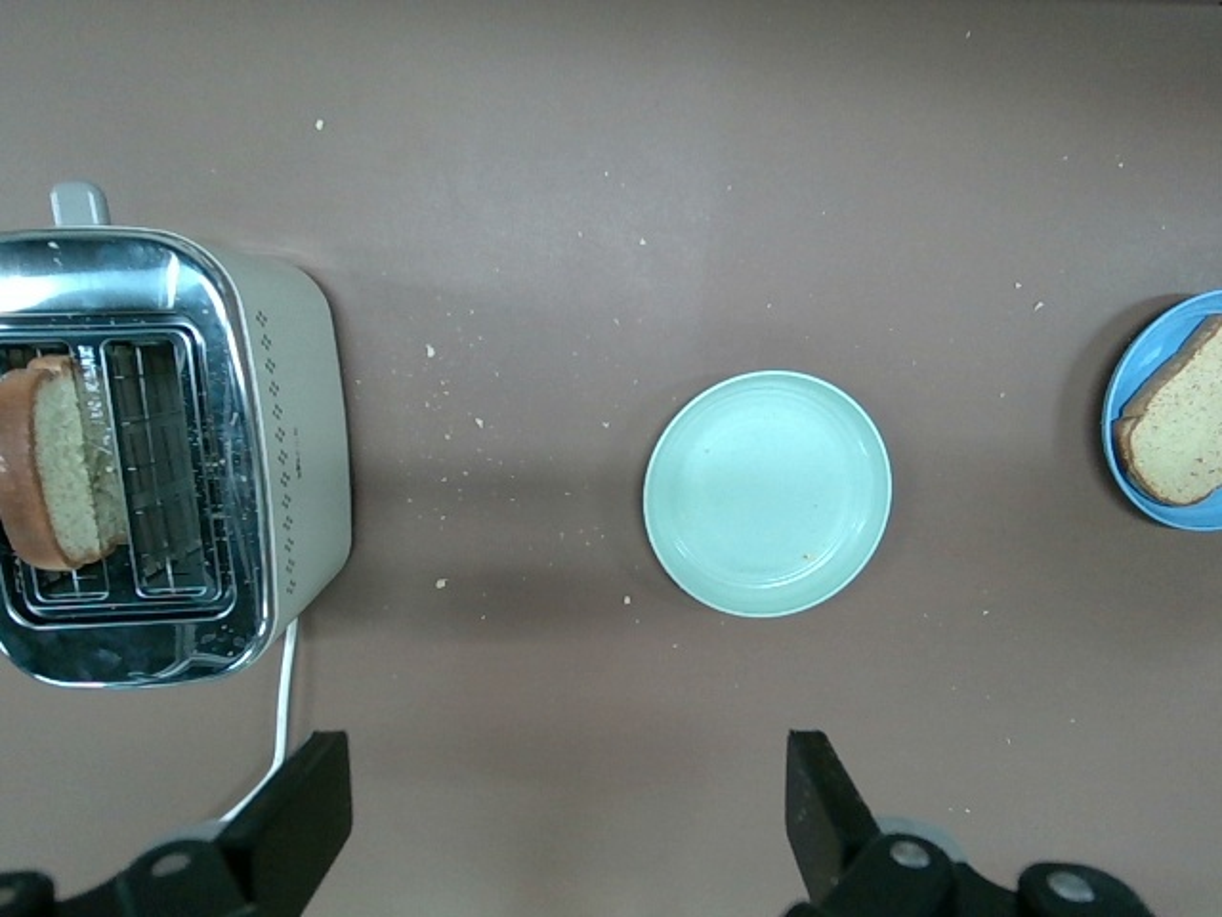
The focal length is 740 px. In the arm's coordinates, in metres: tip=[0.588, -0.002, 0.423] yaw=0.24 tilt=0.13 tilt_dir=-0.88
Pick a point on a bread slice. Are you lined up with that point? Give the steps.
Bread slice: pixel (62, 491)
Going straight down, the gripper lands at: (573, 435)
Gap right in the picture ≈ -0.245 m
Gap up in the picture ≈ 0.016 m (as if seen from straight overhead; perspective puts the point's pixel below the landing spot)
Picture right, in the arm's axes = (cos(yaw), sin(yaw)) = (cos(0.24), sin(0.24)) = (0.971, 0.238)
Picture up, in the arm's axes = (-sin(yaw), cos(yaw)) = (-0.238, 0.971)
Move = gap right · picture right + gap up · picture up = -0.245 · (0.971, 0.238) + 0.016 · (-0.238, 0.971) = (-0.242, -0.043) m
Goal = tip + move = (0.588, -0.002) + (-0.242, -0.043) = (0.346, -0.045) m
Length of the move = √((-0.242)² + (-0.043)²) = 0.246 m
Lined up (within 0.02 m)? 0.246 ≥ 0.02, so no
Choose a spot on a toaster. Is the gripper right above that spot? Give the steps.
Toaster: pixel (201, 348)
Going straight down, the gripper lands at: (573, 435)
Gap right in the picture ≈ -0.189 m
Gap up in the picture ≈ 0.080 m
Picture right, in the arm's axes = (cos(yaw), sin(yaw)) = (cos(0.24), sin(0.24)) = (0.971, 0.238)
Picture up, in the arm's axes = (-sin(yaw), cos(yaw)) = (-0.238, 0.971)
Move = gap right · picture right + gap up · picture up = -0.189 · (0.971, 0.238) + 0.080 · (-0.238, 0.971) = (-0.203, 0.033) m
Goal = tip + move = (0.588, -0.002) + (-0.203, 0.033) = (0.385, 0.031) m
Length of the move = √((-0.203)² + 0.033²) = 0.206 m
Lined up (within 0.02 m)? 0.206 ≥ 0.02, so no
